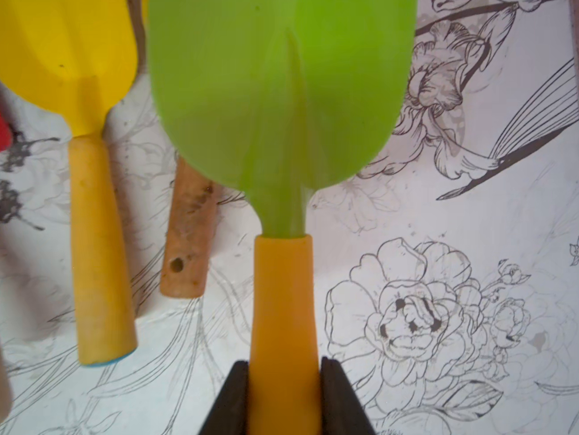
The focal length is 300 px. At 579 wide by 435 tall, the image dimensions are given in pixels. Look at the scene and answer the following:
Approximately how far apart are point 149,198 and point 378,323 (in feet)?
0.506

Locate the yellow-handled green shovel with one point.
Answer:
(281, 84)

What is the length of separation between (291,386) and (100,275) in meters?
0.111

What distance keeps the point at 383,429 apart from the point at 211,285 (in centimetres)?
14.3

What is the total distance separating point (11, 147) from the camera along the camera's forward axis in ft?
0.501

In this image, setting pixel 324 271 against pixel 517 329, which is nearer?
pixel 324 271

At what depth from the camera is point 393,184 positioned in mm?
184

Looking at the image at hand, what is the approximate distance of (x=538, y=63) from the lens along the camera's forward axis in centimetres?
18.9

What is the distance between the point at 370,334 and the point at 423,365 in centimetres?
4.3

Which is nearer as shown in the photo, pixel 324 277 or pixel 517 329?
pixel 324 277

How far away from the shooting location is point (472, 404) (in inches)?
8.15

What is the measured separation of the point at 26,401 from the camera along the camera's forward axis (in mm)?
168

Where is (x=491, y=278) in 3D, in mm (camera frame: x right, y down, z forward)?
(132, 37, 199)

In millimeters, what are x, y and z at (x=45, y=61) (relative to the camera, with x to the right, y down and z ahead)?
(-121, -72, 145)

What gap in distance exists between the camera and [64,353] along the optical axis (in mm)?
168

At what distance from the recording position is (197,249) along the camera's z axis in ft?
0.471

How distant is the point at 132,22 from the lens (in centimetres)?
15.5

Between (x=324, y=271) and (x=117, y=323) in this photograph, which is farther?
(x=324, y=271)
